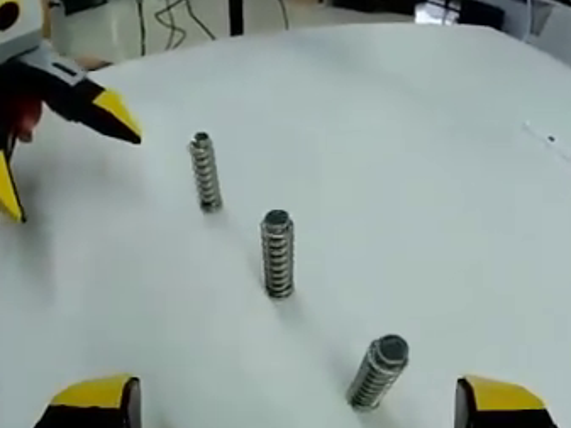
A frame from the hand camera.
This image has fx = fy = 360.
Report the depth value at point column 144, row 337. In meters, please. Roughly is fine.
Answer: 0.18m
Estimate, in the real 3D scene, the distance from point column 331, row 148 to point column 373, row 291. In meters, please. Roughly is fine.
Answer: 0.16m
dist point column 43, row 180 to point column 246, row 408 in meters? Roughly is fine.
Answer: 0.29m
